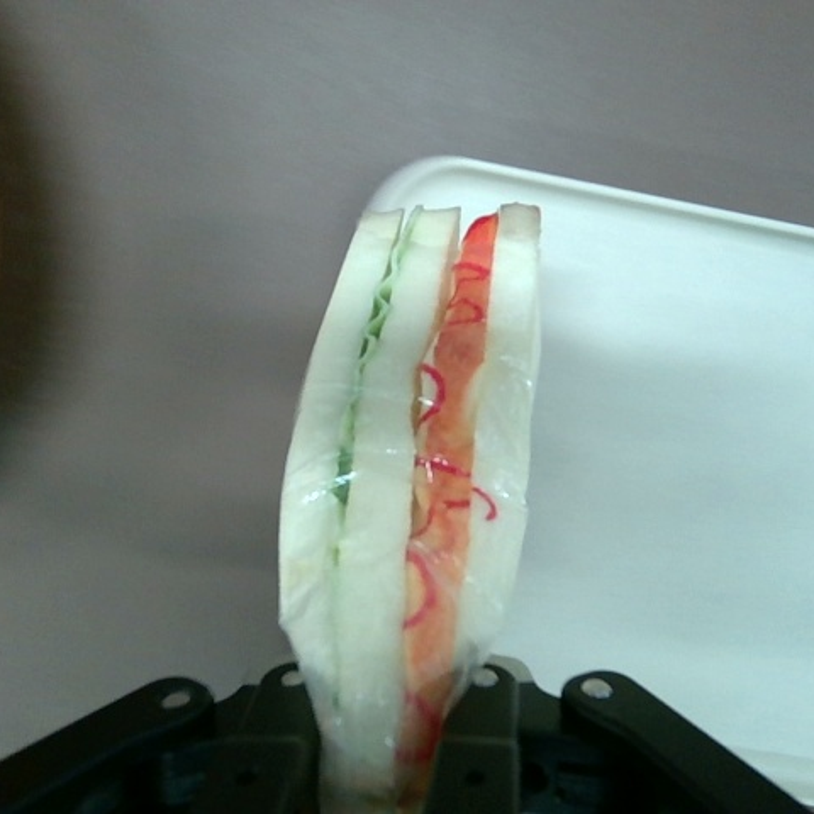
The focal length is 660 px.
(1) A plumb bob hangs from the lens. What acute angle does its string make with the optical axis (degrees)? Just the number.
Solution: 16
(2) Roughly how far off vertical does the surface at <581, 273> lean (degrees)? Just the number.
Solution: 90
